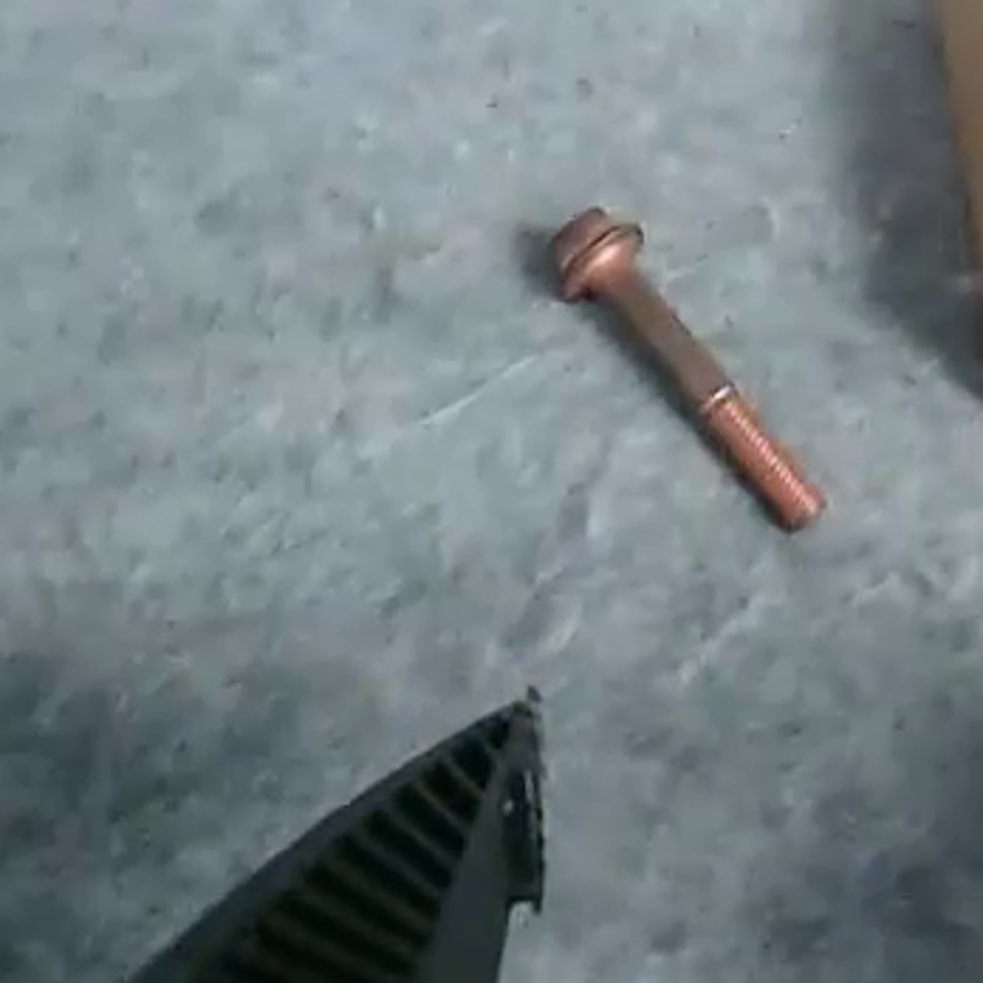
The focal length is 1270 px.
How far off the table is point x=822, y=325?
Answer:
0.0 cm
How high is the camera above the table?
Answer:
19.5 cm
